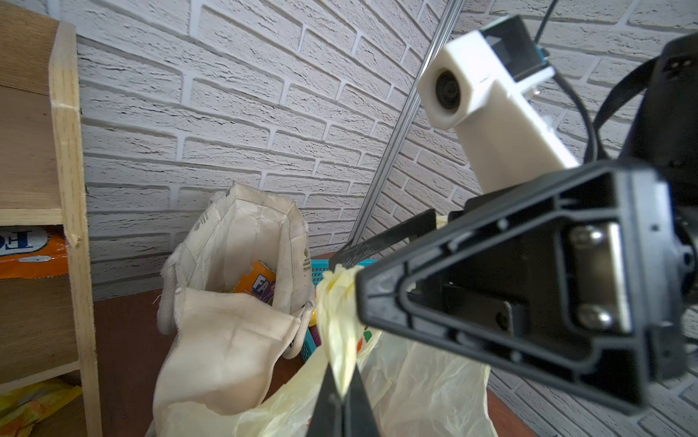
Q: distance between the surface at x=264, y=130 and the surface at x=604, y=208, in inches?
They're about 21.5 in apart.
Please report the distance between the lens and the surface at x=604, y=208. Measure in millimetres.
That's 70 mm.
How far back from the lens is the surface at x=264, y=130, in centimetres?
Estimated at 52.2 cm.
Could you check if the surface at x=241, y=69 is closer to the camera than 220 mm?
Nope
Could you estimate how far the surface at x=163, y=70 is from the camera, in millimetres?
I'd say 369 mm.
